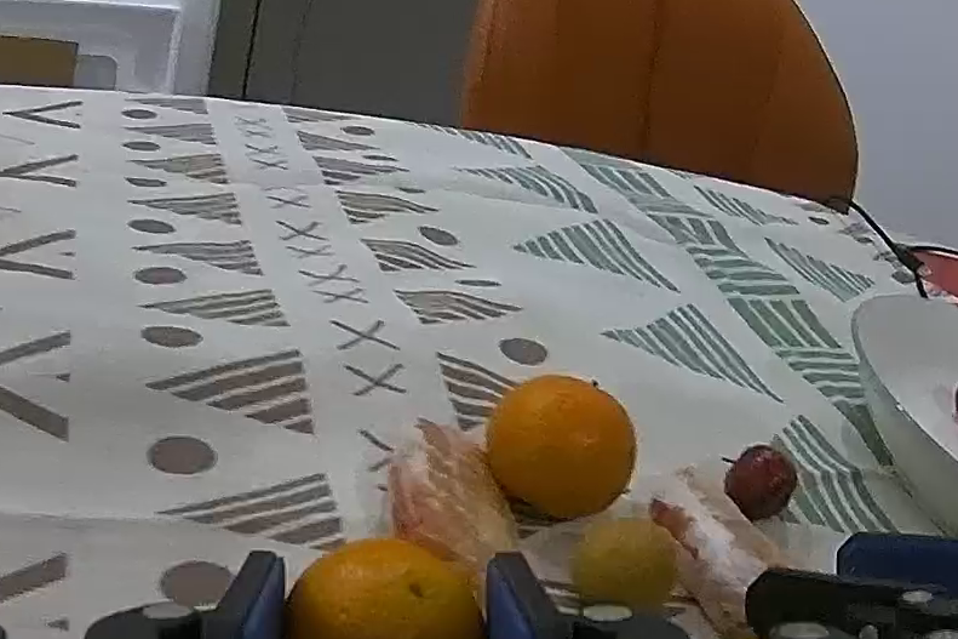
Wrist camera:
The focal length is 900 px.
### Is the strip of image to the left of the small yellow fruit near (625,558) narrower than the strip to its right?
no

### Supposing the image were spun a quarter turn twice, would the small orange fruit near (557,432) lie to the right or left of the dark red fruit near (759,481)?
right

### If you extend the line from the small orange fruit near (557,432) through the dark red fruit near (759,481) beyond the dark red fruit near (759,481), does it keep heading right or left horizontally?
right

### If this photo were flipped top to bottom, which half would the small yellow fruit near (625,558) appear in, right or left?
right

